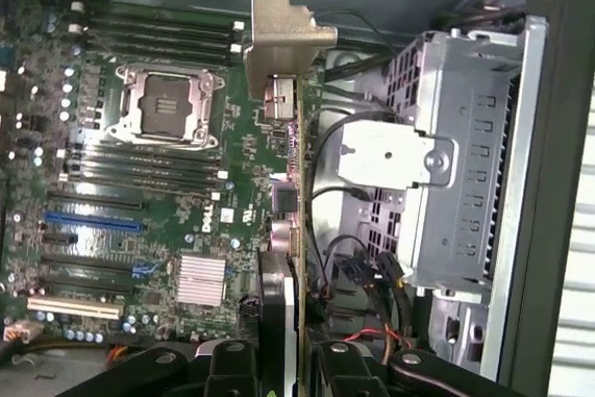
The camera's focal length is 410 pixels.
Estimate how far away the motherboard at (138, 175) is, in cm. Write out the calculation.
True size ≈ 30.7 cm
Endpoints: (120, 333), (158, 9)
Size in the image = √((158 − 120)² + (333 − 9)²) = 326 px
Depth = focal length × true size ÷ size in the image = 410 × 30.7 ÷ 326 = 38.6 cm
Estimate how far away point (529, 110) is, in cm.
24.2
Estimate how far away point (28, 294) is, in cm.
39.0
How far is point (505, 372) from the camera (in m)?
0.246
